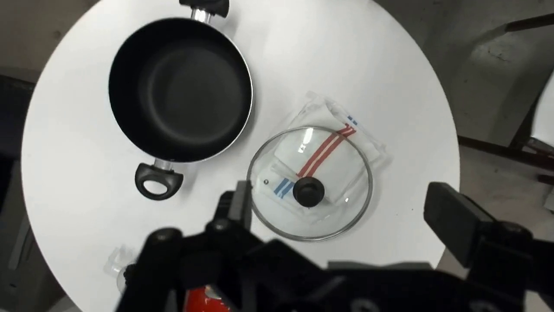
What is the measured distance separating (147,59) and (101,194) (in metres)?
0.31

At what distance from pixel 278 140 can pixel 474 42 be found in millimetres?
1175

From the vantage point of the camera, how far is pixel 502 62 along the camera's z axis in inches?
52.71

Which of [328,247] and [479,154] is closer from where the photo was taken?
[328,247]

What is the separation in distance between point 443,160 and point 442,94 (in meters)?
0.13

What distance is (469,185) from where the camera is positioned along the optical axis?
138.1 centimetres

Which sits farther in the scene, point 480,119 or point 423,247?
point 480,119

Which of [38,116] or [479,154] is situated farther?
[479,154]

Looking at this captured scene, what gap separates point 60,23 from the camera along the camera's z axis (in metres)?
1.47

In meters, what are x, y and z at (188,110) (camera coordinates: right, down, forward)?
(-0.182, -0.096, 0.651)

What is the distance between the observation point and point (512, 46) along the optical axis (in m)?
1.33

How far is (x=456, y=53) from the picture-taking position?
134.1 cm

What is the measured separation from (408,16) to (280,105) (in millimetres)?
1008

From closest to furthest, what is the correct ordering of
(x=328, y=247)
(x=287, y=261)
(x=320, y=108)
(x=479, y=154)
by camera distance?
(x=287, y=261), (x=320, y=108), (x=328, y=247), (x=479, y=154)

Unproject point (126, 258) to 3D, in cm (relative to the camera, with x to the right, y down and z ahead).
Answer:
(-33.4, 22.5, 70.6)

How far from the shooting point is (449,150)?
63.2 cm

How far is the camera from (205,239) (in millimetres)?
114

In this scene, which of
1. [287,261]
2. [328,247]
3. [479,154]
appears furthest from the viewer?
[479,154]

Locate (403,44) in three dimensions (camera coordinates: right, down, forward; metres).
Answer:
(0.243, -0.216, 0.611)

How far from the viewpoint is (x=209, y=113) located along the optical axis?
0.65m

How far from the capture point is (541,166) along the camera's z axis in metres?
0.96

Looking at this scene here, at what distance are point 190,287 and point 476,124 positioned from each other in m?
1.56

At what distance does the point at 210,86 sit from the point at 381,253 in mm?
498
